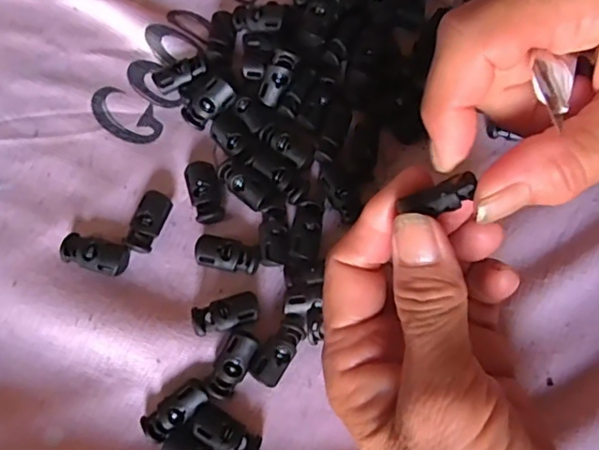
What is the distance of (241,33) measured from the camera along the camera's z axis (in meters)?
0.283

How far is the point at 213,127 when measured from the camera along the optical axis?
0.876 feet

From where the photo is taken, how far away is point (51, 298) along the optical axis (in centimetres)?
24.7

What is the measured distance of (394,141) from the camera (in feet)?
0.884

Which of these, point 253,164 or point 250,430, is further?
point 253,164

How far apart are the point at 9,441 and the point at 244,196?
0.444 ft

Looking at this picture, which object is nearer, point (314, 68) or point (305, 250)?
point (305, 250)

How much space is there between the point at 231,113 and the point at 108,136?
61 mm

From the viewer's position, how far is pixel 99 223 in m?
0.259

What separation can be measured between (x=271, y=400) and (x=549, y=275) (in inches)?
5.18

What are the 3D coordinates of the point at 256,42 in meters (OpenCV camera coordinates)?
(-0.021, -0.090, 0.277)

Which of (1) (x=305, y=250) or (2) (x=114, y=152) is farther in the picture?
(2) (x=114, y=152)

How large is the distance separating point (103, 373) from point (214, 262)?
6.4 centimetres

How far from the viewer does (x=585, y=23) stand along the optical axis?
15.4cm

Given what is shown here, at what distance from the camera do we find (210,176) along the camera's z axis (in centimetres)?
25.9

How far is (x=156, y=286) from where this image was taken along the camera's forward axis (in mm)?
252

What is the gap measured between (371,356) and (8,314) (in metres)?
0.160

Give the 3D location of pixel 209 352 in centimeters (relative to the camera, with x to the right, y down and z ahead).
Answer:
(-3.8, 5.4, 23.6)

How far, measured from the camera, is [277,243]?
0.804 feet

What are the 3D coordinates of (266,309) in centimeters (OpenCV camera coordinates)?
(-1.4, 3.7, 24.5)

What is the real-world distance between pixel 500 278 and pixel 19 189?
21.8 cm
